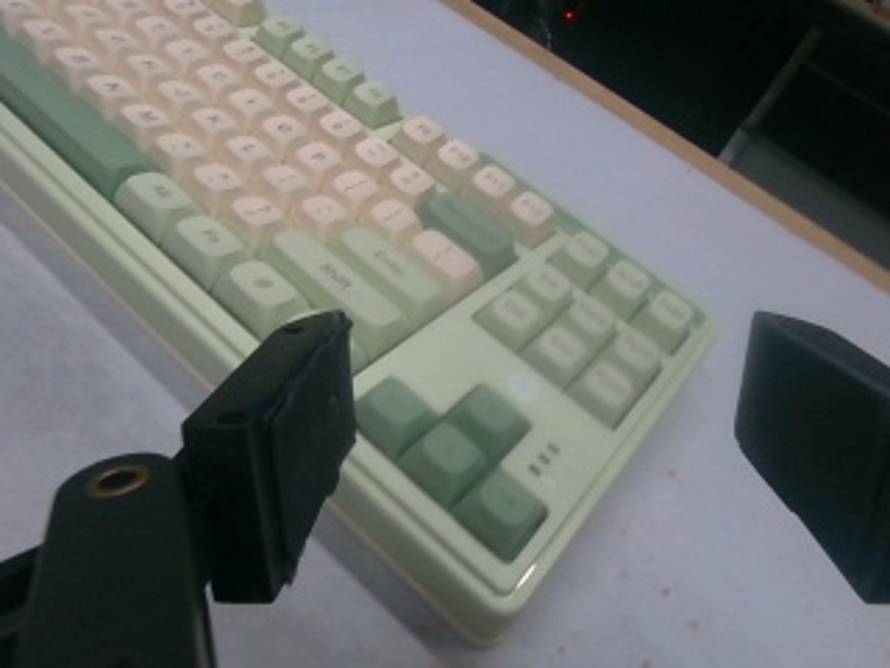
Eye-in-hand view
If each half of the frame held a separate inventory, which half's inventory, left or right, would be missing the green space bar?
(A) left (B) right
B
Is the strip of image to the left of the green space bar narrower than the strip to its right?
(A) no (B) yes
B
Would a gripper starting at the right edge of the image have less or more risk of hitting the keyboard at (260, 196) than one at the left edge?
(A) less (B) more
A
